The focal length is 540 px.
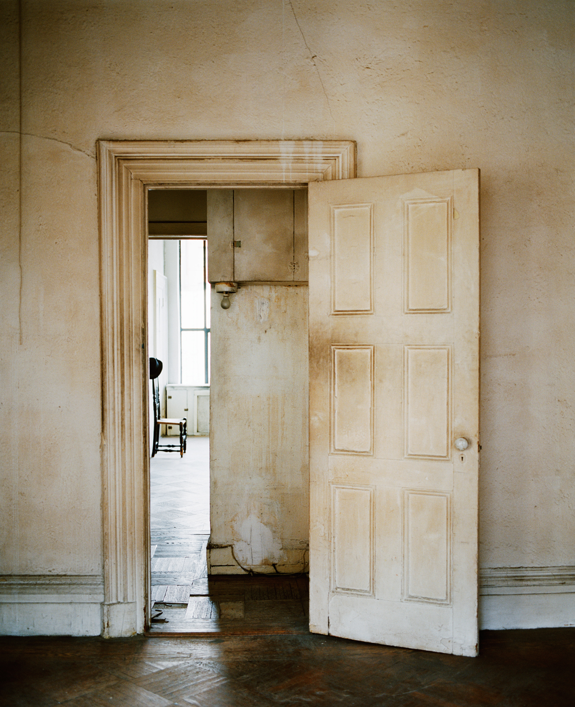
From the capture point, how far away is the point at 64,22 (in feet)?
9.94

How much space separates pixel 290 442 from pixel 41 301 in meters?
2.05

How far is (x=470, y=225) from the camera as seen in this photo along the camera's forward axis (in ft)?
9.09

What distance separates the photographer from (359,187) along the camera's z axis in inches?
115

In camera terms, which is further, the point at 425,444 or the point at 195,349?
the point at 195,349

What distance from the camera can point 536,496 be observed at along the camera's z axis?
3.12m

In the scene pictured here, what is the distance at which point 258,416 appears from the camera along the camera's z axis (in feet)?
13.7

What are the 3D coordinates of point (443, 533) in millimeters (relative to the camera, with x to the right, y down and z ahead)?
(823, 952, 2830)

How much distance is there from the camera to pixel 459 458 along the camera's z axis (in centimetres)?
280

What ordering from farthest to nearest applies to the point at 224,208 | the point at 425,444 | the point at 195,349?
the point at 195,349 > the point at 224,208 > the point at 425,444

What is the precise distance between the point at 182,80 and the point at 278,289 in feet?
5.37

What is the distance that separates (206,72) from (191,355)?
868cm

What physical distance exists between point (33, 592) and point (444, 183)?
3209mm

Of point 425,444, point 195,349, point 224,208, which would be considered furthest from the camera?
point 195,349

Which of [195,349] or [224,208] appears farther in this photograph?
[195,349]

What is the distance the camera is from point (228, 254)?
412 cm

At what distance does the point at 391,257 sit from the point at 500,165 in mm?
881

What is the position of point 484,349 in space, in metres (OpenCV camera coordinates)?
(1.14, -0.02, 3.10)

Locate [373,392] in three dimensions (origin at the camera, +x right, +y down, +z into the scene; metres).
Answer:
(0.47, 0.21, 2.94)

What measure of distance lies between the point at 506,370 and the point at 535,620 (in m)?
1.46

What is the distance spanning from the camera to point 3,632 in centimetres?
306

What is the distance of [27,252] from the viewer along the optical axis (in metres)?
3.08
